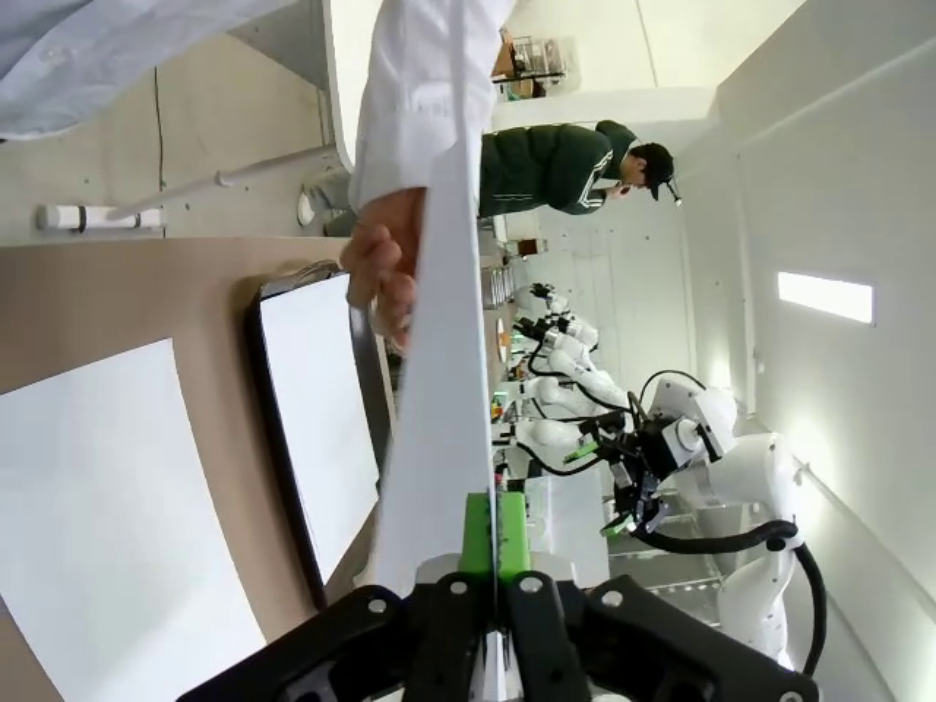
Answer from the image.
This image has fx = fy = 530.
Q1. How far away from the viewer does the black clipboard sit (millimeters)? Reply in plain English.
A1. The depth is 720 millimeters.

